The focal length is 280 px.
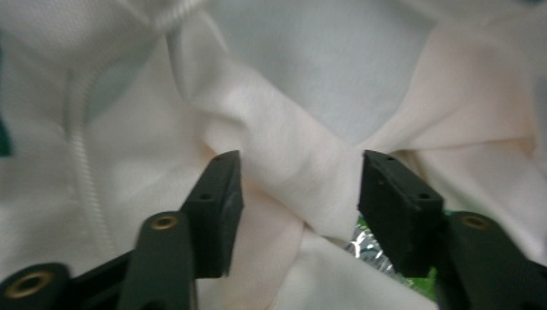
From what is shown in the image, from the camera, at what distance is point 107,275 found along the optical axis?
0.06 meters

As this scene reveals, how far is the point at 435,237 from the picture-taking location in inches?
2.76

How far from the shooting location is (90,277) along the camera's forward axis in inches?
2.30

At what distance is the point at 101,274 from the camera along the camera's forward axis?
0.195 ft

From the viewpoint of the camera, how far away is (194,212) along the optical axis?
0.07 metres

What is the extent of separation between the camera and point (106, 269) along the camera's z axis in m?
0.06

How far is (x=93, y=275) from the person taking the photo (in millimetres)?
59

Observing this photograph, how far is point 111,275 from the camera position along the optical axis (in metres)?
0.06
